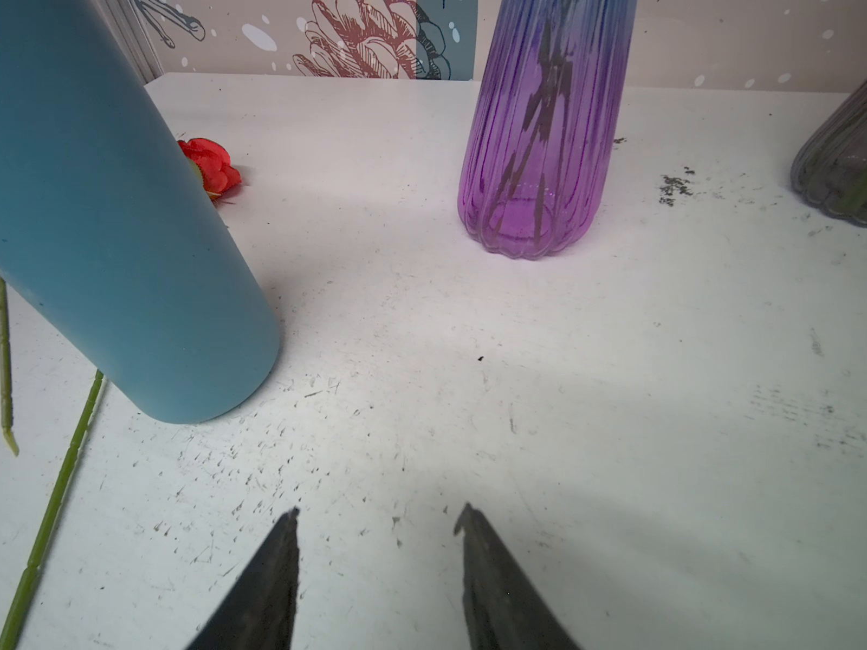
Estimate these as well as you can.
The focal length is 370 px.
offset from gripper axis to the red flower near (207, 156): Left: 17 cm and up: 6 cm
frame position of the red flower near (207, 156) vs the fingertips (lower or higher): Higher
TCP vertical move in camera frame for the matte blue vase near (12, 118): Up
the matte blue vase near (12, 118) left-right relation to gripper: Left
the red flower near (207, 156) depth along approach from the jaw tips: 33 cm
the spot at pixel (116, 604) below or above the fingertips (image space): Below
